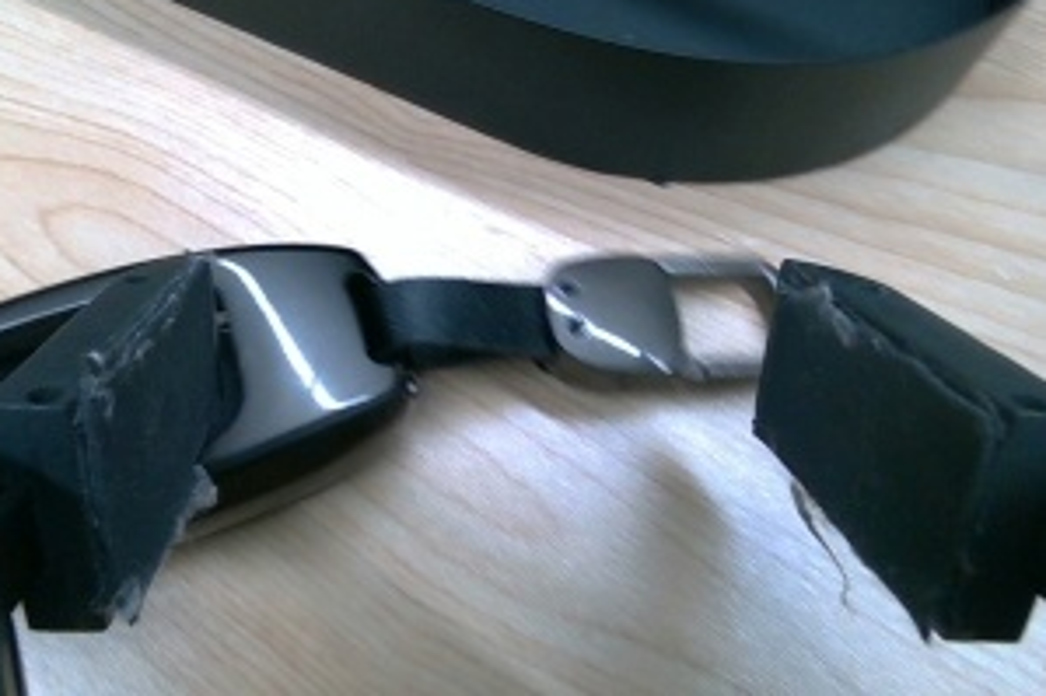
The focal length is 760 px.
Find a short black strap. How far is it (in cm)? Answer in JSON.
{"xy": [439, 320], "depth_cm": 11.4}
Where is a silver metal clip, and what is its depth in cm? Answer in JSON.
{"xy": [613, 292], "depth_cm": 11.9}
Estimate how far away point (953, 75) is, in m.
0.136
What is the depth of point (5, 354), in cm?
9.3
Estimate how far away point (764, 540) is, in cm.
10.8
